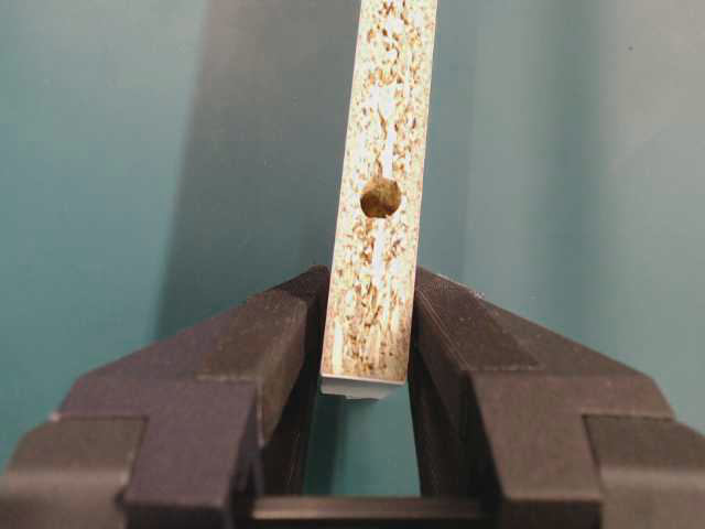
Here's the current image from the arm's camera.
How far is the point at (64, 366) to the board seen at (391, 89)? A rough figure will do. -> approx. 8 cm
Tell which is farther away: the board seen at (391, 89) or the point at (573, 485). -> the board seen at (391, 89)
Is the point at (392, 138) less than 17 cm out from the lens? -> yep
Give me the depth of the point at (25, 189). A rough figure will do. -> approx. 17 cm
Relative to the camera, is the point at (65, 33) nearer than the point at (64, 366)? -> nope
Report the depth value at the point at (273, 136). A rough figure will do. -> approx. 18 cm
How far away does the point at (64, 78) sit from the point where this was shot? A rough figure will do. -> approx. 18 cm
